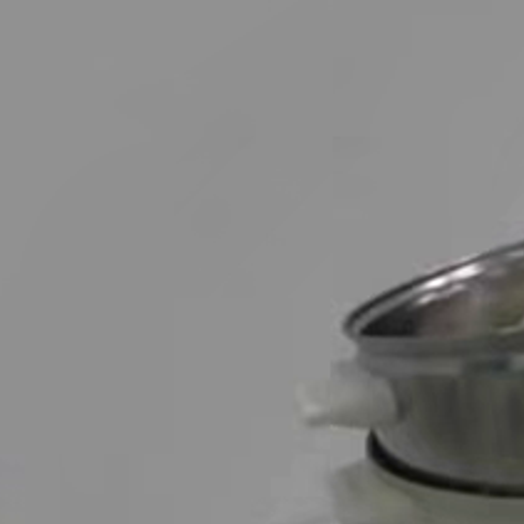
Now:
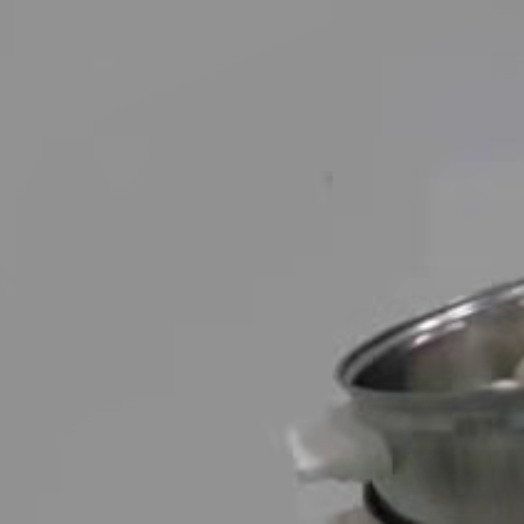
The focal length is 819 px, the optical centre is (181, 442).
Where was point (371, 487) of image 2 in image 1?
[374, 439]
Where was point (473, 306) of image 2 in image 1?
[477, 267]
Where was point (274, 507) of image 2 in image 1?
[274, 472]
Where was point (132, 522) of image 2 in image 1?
[133, 486]
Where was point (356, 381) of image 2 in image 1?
[363, 331]
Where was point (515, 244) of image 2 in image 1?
[517, 212]
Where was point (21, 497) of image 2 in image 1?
[23, 460]
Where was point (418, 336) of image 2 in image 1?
[424, 295]
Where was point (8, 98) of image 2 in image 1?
[14, 58]
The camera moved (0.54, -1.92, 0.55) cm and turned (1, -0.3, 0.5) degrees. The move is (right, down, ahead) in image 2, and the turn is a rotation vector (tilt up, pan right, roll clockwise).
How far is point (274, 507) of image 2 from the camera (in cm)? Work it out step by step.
Match in image 1: (274, 472)
Lens distortion: small
Without the rotation = (274, 472) rotated by (-1, 0.3, -0.5) degrees = (279, 486)
Shift in y = 486 − 507 = -21 px
Pixels from centre = 486 − 442 = 44 px
Depth = (focal length × move down − pixels from centre × move ahead) ÷ shift = (819 × (-1.92) − 44 × 0.55) ÷ (-21) = (-1572.48 − 24.2) ÷ (-21) = -1596.68 ÷ (-21) = 76.0 cm
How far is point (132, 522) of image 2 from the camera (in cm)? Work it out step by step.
Match in image 1: (133, 486)
Lens distortion: small
Without the rotation = (133, 486) rotated by (-1, 0.3, -0.5) degrees = (138, 501)
Shift in y = 501 − 522 = -21 px
Pixels from centre = 501 − 442 = 59 px
Depth = (focal length × move down − pixels from centre × move ahead) ÷ shift = (819 × (-1.92) − 59 × 0.55) ÷ (-21) = (-1572.48 − 32.45) ÷ (-21) = -1604.93 ÷ (-21) = 76.4 cm
